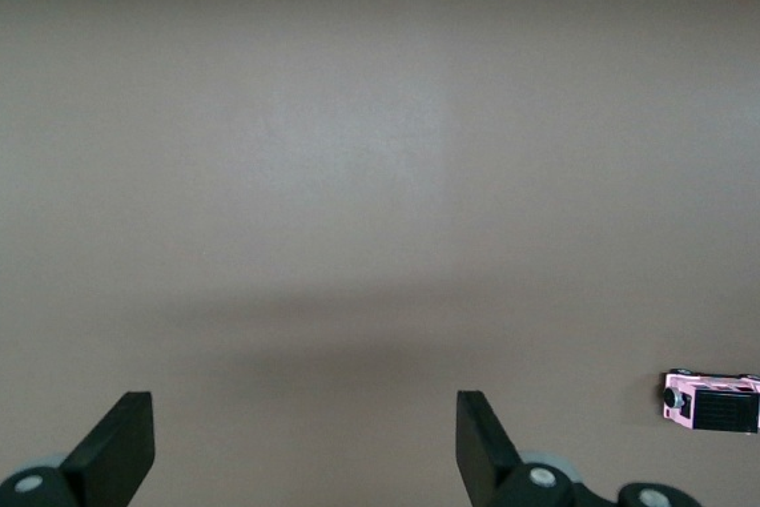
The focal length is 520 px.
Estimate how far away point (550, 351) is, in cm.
58.3
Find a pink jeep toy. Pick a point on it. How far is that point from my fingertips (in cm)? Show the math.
Where the fingertips would meet: at (305, 401), depth ≈ 16.4 cm
Pink jeep toy: at (702, 401), depth ≈ 53.4 cm
Forward = object depth - fingertip depth = 53.4 - 16.4 = 37.0 cm
Right of the fingertips ≈ 39.0 cm
Down from the fingertips ≈ 14.1 cm
Straight-line distance = √(forward² + right² + down²) = √(37.0² + 39.0² + 14.1²) = 55.6 cm
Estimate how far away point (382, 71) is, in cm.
58.4
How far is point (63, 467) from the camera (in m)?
0.117
